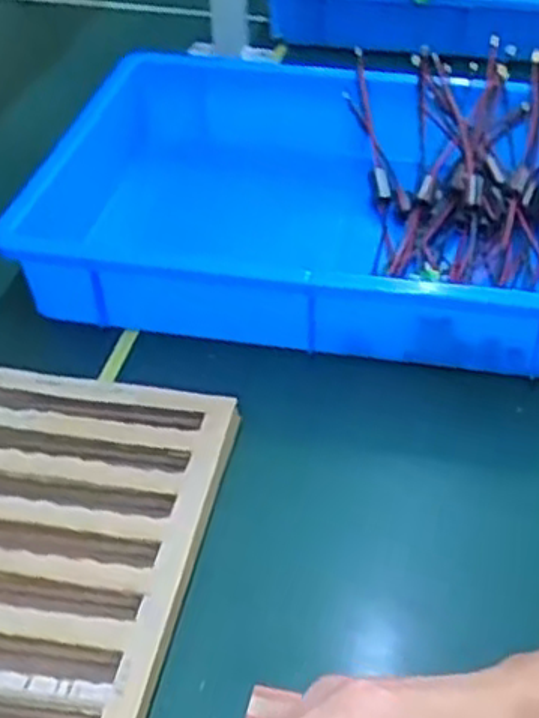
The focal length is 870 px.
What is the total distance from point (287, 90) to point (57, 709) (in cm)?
50.8

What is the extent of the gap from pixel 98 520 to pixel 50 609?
0.182 feet

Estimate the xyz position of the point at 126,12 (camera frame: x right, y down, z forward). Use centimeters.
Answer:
(-15.6, -37.9, 95.3)

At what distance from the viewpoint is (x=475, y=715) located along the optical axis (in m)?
0.336

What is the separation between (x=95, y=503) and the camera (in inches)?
19.50

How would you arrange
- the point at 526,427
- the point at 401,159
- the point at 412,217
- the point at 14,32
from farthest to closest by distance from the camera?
the point at 14,32
the point at 401,159
the point at 412,217
the point at 526,427

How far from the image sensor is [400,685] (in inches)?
13.09

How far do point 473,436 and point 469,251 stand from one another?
0.532 ft

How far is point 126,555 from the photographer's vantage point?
1.548 ft

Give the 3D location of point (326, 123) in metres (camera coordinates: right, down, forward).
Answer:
(0.048, -0.200, 0.734)

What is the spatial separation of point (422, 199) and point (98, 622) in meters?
0.398

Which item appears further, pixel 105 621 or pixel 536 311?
pixel 536 311

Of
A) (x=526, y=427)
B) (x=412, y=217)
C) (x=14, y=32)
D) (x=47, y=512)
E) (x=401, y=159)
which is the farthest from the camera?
(x=14, y=32)

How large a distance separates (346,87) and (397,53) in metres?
0.204

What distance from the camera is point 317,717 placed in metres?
0.319

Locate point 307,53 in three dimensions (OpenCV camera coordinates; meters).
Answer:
(0.039, -0.322, 0.908)

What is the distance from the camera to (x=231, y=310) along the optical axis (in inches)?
22.71

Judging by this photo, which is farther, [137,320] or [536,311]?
[137,320]

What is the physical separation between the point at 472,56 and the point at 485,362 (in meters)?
0.430

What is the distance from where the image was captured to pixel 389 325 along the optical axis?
0.562m

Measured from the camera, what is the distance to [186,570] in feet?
1.526

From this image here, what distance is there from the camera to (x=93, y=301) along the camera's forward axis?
595 mm

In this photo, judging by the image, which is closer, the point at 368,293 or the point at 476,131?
the point at 368,293
